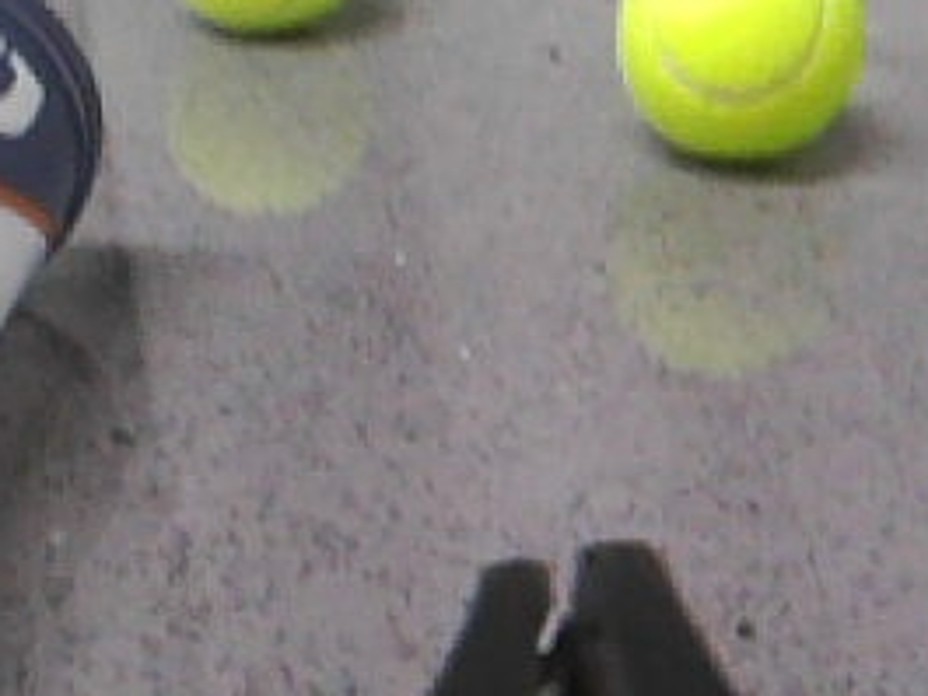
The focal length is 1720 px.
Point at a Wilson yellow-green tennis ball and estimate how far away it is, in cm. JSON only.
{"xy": [744, 8], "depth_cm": 44.0}
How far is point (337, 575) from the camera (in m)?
0.287
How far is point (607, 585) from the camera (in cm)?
10.7
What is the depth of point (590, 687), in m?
0.094
